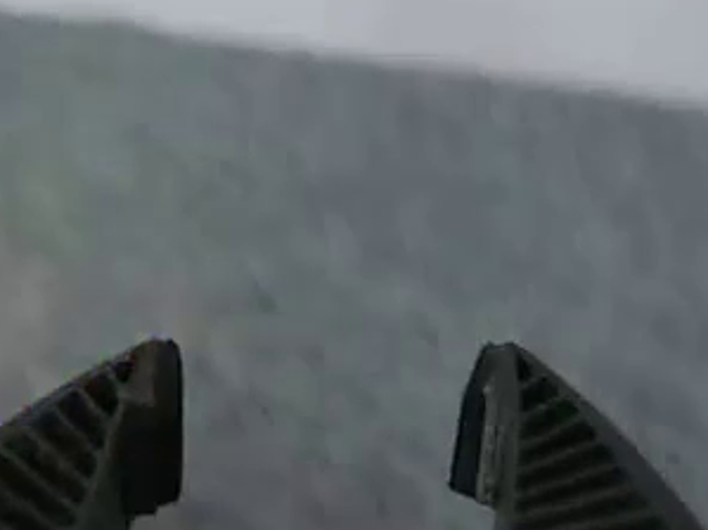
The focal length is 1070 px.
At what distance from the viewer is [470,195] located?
42.5 cm

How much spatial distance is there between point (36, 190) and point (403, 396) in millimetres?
182

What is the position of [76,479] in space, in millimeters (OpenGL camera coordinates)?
(-26, -20, -103)

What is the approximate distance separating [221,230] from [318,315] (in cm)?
5.9

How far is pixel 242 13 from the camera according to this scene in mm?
520

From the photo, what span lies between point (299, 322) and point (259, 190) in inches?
2.76

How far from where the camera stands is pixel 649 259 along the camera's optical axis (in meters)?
0.397

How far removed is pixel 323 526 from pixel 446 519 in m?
0.036

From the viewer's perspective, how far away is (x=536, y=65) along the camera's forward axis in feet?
1.638

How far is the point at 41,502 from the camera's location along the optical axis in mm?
100

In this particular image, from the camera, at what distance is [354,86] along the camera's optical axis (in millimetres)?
474

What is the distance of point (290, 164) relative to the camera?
44.3 cm

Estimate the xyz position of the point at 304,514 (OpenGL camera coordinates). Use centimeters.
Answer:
(-1.6, -7.5, -33.5)

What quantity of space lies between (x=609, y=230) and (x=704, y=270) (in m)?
0.035

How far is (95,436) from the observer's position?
11.0cm

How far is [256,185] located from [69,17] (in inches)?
6.54

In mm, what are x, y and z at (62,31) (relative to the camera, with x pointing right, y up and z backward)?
(-144, 115, -514)

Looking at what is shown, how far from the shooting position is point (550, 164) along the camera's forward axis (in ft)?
1.422
